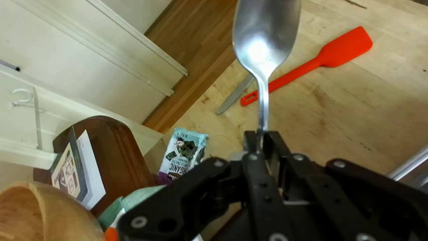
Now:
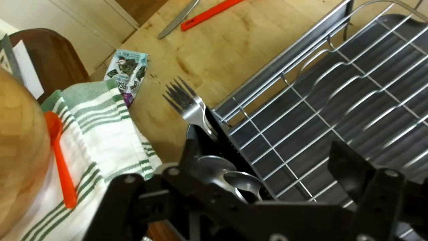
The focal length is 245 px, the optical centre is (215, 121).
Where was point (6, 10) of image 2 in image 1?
[75, 74]
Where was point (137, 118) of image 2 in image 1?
hidden
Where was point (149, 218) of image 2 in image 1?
on the gripper
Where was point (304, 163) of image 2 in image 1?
out of view
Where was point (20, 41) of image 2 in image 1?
[84, 131]
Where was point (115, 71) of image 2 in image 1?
[173, 153]
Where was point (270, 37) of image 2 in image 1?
[354, 117]
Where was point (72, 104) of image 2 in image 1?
hidden
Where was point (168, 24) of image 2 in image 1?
[226, 98]
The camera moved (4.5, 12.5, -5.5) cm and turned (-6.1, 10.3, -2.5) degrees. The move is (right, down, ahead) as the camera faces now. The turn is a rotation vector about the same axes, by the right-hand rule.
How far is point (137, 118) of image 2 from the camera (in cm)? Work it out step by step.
Same point in image 1: hidden, so can't triangulate
Depth by eye ~ 56.2 cm
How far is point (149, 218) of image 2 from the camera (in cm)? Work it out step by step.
Same point in image 1: it moves with the camera, so can't triangulate
Depth by eye ~ 11.3 cm
